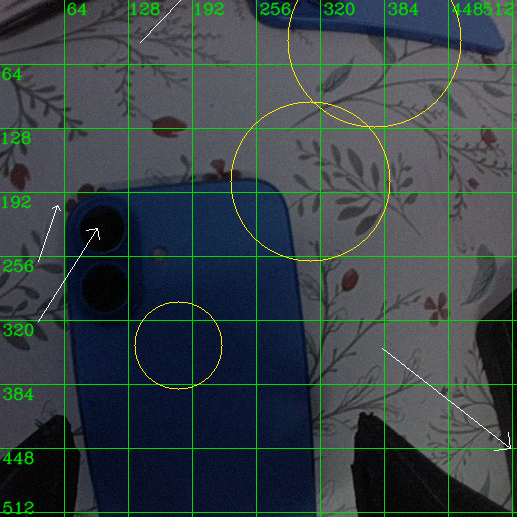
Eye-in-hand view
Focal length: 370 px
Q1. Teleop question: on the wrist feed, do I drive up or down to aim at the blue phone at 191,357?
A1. up

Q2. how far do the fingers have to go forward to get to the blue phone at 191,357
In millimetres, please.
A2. 21

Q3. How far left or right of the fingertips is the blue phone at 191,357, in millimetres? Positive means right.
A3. -7

